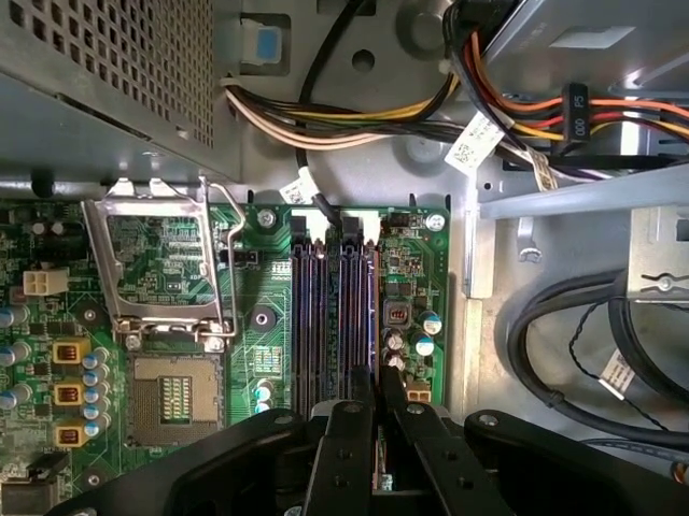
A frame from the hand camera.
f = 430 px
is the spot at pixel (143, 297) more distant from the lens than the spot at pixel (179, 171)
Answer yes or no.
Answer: Yes
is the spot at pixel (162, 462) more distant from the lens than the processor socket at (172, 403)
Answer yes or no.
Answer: No
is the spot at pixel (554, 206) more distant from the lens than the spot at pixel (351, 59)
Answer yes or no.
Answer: No
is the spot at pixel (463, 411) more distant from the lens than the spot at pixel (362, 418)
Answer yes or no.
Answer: Yes
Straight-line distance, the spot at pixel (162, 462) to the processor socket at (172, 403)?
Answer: 10.8 cm
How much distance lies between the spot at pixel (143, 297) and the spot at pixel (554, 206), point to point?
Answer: 16.1 cm
